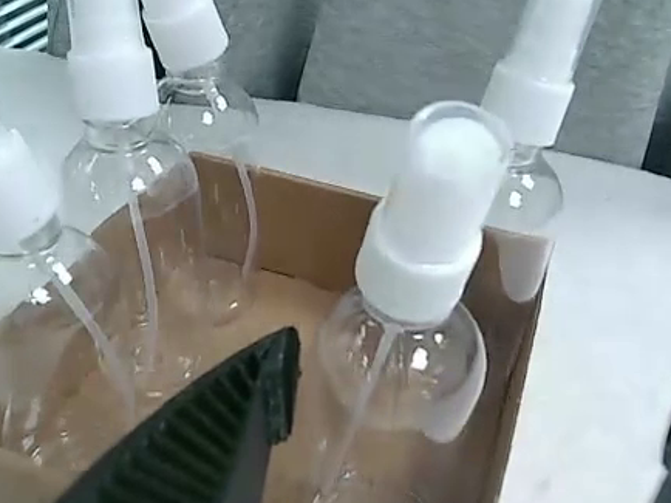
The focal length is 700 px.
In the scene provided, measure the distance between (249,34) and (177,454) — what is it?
15.42 inches

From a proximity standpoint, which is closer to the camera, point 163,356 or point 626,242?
point 163,356

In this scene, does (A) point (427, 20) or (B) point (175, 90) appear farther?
(A) point (427, 20)

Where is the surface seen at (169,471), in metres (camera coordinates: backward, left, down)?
(-0.096, 0.023, 0.030)

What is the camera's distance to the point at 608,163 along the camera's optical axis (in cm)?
43.8

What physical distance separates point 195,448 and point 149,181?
0.137m

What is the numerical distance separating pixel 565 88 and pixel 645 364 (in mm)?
153

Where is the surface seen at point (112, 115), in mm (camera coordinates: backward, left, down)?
(-204, 64, -39)

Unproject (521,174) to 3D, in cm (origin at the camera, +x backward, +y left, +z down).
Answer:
(-22.5, -6.0, -2.5)

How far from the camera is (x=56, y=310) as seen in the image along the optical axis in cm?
18.9

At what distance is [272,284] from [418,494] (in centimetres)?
12.5

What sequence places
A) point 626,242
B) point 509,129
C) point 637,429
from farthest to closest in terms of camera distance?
point 626,242, point 637,429, point 509,129

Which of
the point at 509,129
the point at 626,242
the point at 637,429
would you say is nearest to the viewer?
the point at 509,129

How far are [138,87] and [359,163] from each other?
8.72 inches

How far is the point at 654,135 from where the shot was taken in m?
0.428

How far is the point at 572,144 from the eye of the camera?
0.426 meters

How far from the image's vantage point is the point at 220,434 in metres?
0.105

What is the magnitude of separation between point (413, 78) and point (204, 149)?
19.9cm

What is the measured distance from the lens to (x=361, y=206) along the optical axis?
294 millimetres

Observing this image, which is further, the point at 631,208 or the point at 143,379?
the point at 631,208

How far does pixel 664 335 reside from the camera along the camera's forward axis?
0.315m

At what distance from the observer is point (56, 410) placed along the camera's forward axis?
0.256 m

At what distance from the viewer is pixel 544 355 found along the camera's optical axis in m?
0.298
